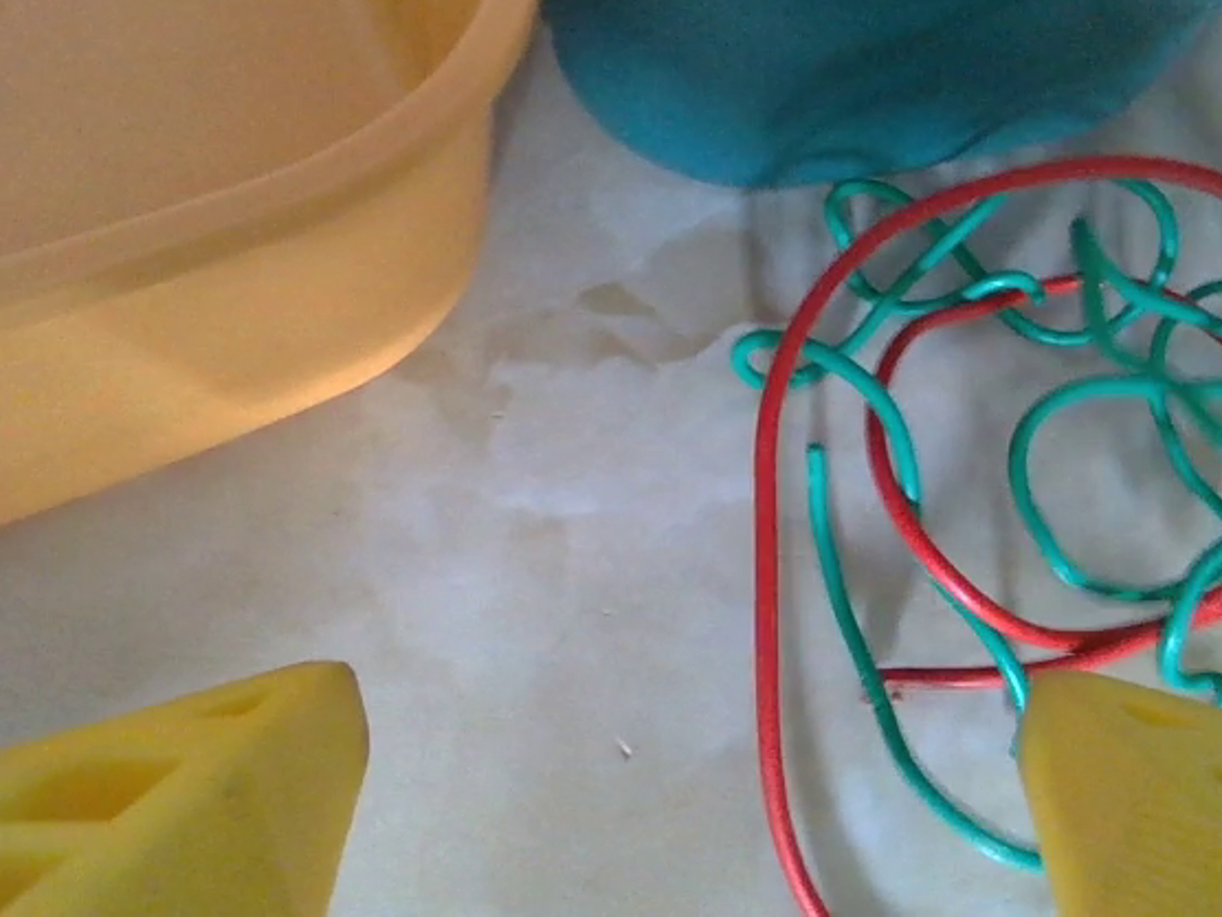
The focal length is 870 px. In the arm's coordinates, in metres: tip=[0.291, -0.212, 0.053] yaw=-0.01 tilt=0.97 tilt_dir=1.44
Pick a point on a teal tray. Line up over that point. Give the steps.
Teal tray: at (875, 60)
Spot straight below the gripper: (642, 755)
Gap right in the picture ≈ 0.029 m
Gap up in the picture ≈ 0.100 m
Picture right, in the arm's axes = (cos(yaw), sin(yaw)) = (cos(-0.01), sin(-0.01)) = (1.000, -0.010)
Picture up, in the arm's axes = (-sin(yaw), cos(yaw)) = (0.010, 1.000)
Move = gap right × picture right + gap up × picture up = 0.029 × (1.000, -0.010) + 0.100 × (0.010, 1.000) = (0.030, 0.100) m
New position = tip + move = (0.291, -0.212) + (0.030, 0.100) = (0.321, -0.112) m
Distance to move = √(0.030² + 0.100²) = 0.104 m
Already lined up (within 0.02 m)? 0.104 ≥ 0.02, so no
